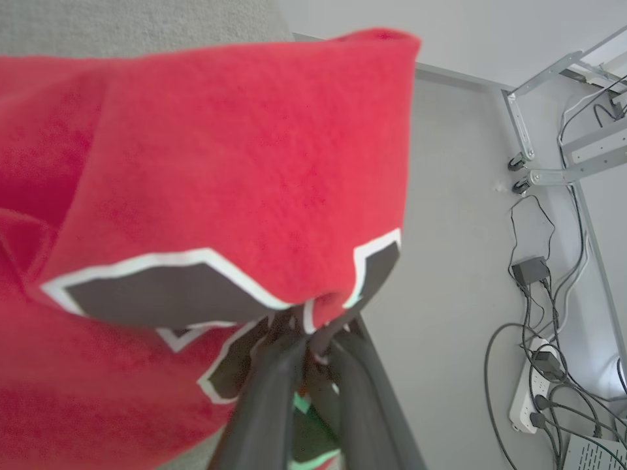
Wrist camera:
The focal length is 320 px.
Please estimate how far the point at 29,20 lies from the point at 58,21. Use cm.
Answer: 1.4 cm
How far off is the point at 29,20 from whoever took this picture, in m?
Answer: 0.168 m
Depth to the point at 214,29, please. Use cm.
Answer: 23.7 cm
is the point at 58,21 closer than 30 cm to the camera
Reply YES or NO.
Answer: YES
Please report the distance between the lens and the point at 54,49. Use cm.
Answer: 16.9 cm
